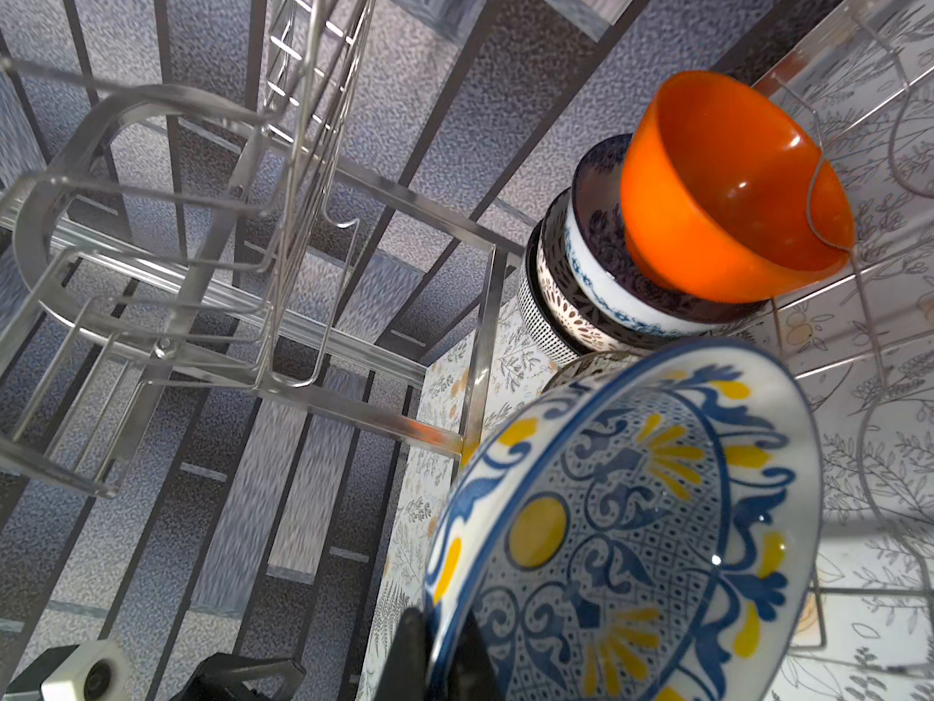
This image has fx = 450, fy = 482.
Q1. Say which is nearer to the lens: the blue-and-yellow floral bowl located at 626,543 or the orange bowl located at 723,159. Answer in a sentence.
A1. Out of the blue-and-yellow floral bowl located at 626,543 and the orange bowl located at 723,159, closest to the camera is the blue-and-yellow floral bowl.

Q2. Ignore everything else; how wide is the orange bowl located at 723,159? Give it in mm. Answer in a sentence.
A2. The orange bowl located at 723,159 has a width of 111 mm.

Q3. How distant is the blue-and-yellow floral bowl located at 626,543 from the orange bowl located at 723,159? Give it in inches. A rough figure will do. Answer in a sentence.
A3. The estimated distance from the blue-and-yellow floral bowl located at 626,543 to the orange bowl located at 723,159 is 8 in.

